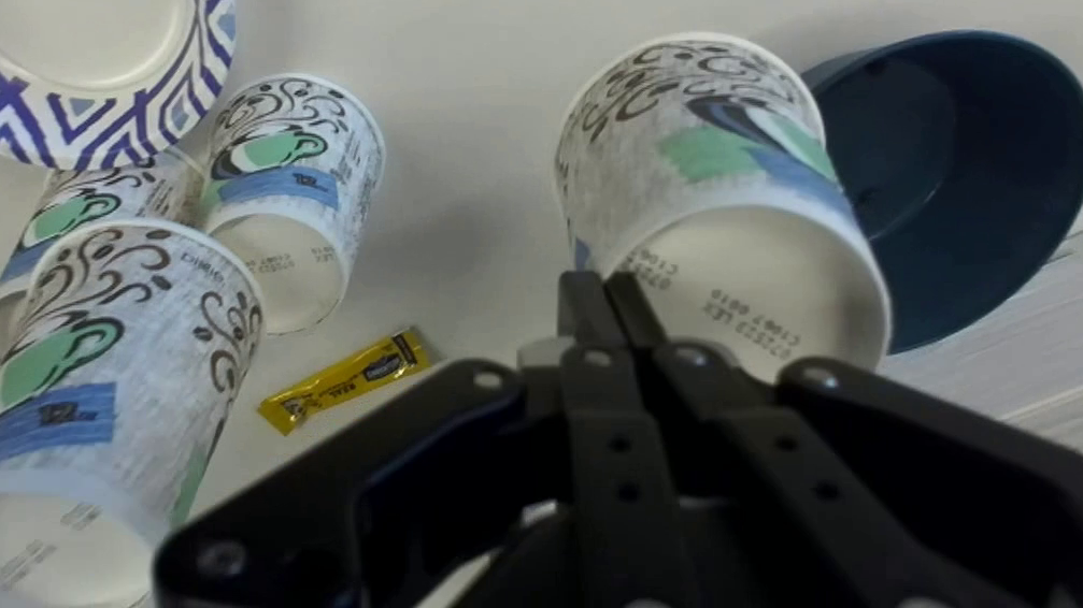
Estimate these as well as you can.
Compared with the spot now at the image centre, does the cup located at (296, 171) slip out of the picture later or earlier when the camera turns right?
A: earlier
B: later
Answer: A
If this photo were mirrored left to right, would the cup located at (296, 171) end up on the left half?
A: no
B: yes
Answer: A
